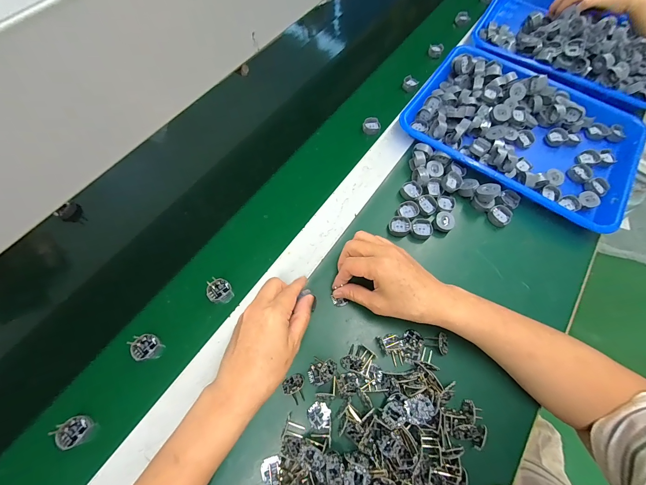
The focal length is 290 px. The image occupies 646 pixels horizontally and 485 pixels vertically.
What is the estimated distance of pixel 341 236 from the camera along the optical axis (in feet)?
1.296

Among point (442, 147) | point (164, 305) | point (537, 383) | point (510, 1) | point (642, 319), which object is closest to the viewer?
point (537, 383)

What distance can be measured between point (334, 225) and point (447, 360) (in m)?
0.215

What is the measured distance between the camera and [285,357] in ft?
0.907

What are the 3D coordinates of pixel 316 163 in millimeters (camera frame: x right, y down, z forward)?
(-11, -126, 463)

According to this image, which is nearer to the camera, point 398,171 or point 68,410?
point 68,410

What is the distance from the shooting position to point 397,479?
281 mm

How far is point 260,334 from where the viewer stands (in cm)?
27.1

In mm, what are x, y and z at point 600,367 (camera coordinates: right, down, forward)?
(275, 123, 285)

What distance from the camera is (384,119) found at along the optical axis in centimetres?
50.3

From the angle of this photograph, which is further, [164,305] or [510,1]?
[510,1]

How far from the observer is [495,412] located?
12.52 inches

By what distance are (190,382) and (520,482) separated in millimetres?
403

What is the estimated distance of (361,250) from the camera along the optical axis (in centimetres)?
33.5

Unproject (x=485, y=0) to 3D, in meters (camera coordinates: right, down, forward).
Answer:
(0.350, -0.521, 0.621)

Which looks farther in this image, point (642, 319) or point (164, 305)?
point (642, 319)

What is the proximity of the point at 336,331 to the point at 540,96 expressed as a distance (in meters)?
0.493

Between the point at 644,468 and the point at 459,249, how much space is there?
0.243m

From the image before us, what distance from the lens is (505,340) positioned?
290 mm

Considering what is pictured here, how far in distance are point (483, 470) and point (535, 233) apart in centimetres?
30.2

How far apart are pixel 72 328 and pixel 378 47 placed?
5.049 feet

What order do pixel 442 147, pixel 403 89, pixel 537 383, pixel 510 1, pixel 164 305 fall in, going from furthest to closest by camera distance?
pixel 510 1
pixel 403 89
pixel 442 147
pixel 164 305
pixel 537 383

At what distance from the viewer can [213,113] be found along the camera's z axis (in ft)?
2.817
